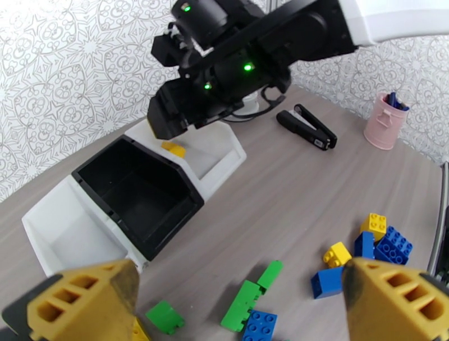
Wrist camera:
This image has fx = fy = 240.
(1) In this image, would the small green brick near [275, 268] be right or left of the black bin near [141, 188]?
1) left 2) right
Solution: 2
(2) Pick left or right: where is the gripper relative to the yellow lego near [337, 256] in the picture?
1) right 2) left
Solution: 2
(3) Measured from the camera, is the small green brick near [275, 268] closer or farther than the black bin near [141, 188]?
1) closer 2) farther
Solution: 1
(4) Hey, in this wrist-cam shot, is the black bin near [141, 188] down or up from the small green brick near [275, 268]?
1) down 2) up
Solution: 2
